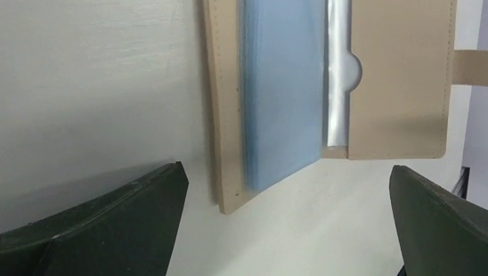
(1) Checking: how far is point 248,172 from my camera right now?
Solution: approximately 183 millimeters
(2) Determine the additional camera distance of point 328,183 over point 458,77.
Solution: approximately 53 millimeters
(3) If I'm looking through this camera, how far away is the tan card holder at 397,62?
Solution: approximately 203 millimeters
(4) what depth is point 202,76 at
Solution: approximately 161 millimeters
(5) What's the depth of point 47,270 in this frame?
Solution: approximately 76 millimeters
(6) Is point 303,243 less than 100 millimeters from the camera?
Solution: no
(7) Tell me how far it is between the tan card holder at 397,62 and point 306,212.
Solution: approximately 109 millimeters
